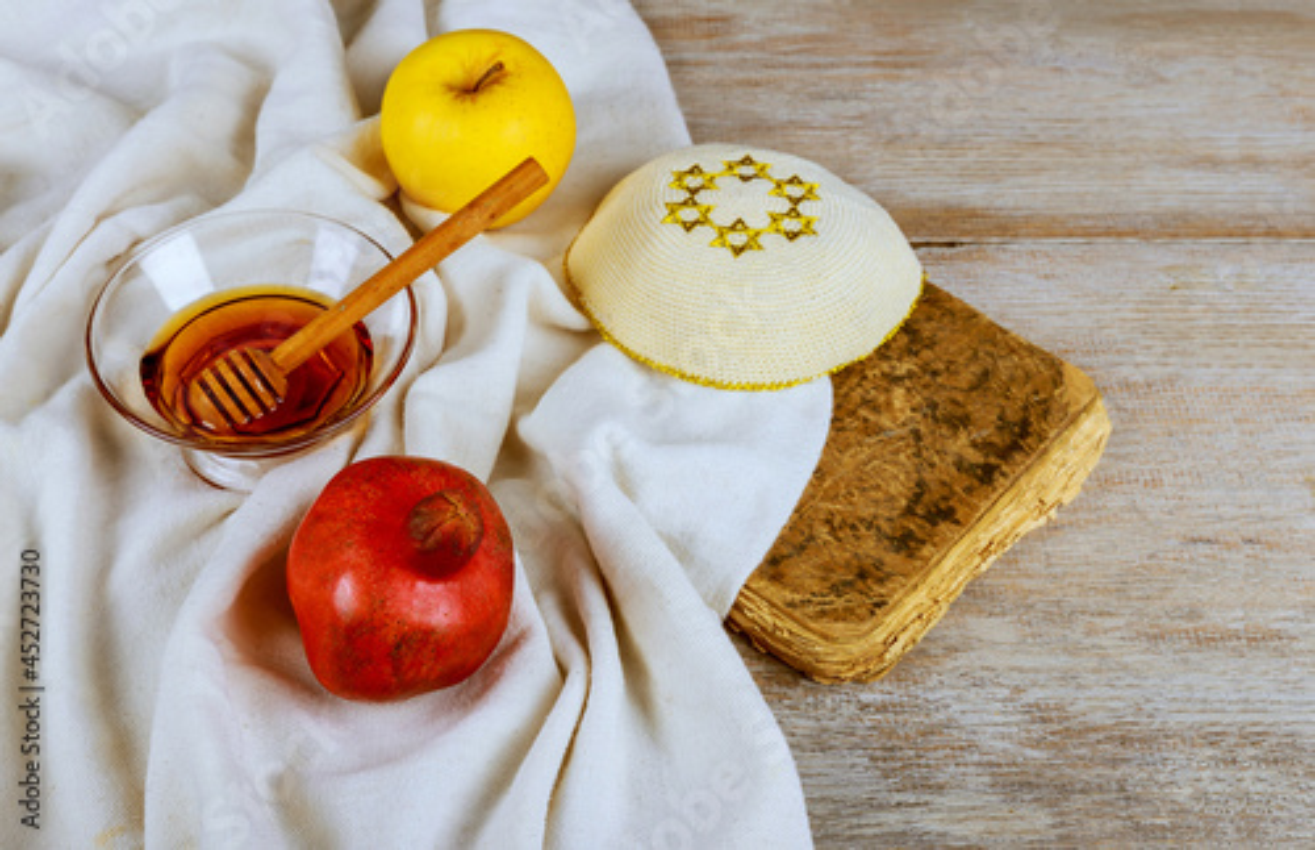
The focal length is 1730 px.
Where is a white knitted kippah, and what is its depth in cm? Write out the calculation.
Pixel: (742, 269)
Edge pixels: (566, 256), (919, 282)
Apparent size = sqrt((919 - 566)**2 + (282 - 256)**2) = 354 px
Real size ~ 15.8 cm
Distance from the camera = focal length * real size / apparent size = 1730 * 15.8 / 354 = 77.2 cm
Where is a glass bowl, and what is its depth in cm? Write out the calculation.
Pixel: (238, 275)
Edge pixels: (88, 356), (408, 288)
Apparent size = sqrt((408 - 88)**2 + (356 - 288)**2) = 327 px
Real size ~ 14.3 cm
Distance from the camera = focal length * real size / apparent size = 1730 * 14.3 / 327 = 75.7 cm
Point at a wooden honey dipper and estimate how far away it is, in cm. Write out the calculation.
Pixel: (272, 369)
Edge pixels: (201, 417), (543, 169)
Apparent size = sqrt((543 - 201)**2 + (417 - 169)**2) = 422 px
Real size ~ 17.4 cm
Distance from the camera = focal length * real size / apparent size = 1730 * 17.4 / 422 = 71.3 cm
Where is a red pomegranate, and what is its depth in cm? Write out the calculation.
Pixel: (401, 577)
Edge pixels: (361, 698), (437, 461)
Apparent size = sqrt((437 - 361)**2 + (698 - 461)**2) = 249 px
Real size ~ 9.3 cm
Distance from the camera = focal length * real size / apparent size = 1730 * 9.3 / 249 = 64.6 cm
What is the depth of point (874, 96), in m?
1.009
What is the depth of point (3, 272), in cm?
79.4
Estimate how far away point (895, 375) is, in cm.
80.4
